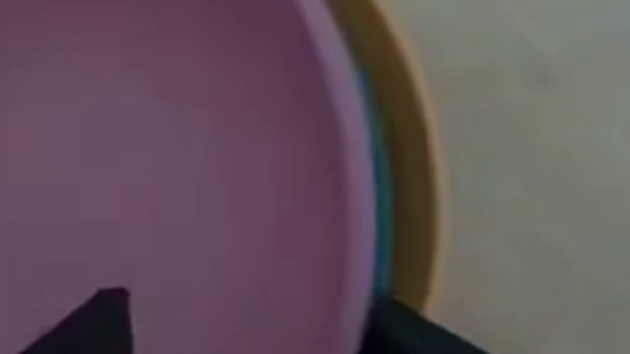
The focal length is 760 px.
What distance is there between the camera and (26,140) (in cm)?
15.3

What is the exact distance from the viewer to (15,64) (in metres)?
0.151

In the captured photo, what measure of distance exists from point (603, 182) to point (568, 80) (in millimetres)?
36

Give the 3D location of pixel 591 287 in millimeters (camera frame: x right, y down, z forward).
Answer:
(86, 36, 263)

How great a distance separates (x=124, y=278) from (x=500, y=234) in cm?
15.0

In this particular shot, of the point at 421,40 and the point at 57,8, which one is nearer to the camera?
the point at 57,8

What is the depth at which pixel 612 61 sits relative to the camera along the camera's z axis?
0.279 metres

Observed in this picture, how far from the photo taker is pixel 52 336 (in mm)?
84

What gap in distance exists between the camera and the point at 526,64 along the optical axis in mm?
275

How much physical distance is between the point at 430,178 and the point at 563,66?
5.13 inches

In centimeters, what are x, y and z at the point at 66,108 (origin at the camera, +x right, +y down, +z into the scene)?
(-5.2, -1.4, 15.1)

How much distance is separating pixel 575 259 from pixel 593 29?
0.260ft

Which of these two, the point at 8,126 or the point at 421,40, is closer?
the point at 8,126

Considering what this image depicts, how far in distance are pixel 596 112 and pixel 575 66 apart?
17 millimetres

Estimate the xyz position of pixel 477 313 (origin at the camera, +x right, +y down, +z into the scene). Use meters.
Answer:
(0.050, 0.044, 0.256)

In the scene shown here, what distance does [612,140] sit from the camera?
0.273 m

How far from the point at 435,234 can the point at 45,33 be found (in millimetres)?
91

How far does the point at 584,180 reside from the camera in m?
0.270

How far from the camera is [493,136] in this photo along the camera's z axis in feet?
0.881

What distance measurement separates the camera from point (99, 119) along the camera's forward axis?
15.0 cm
